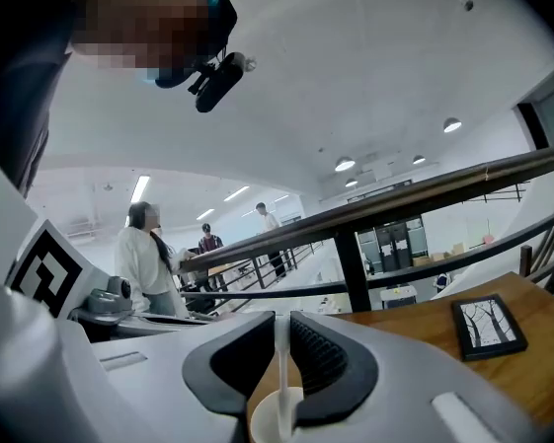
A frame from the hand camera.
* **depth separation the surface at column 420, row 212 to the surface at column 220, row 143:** 199 centimeters.
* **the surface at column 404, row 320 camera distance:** 22 centimeters.
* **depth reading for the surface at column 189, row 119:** 179 centimeters.
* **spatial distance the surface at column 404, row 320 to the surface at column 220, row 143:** 280 centimeters.
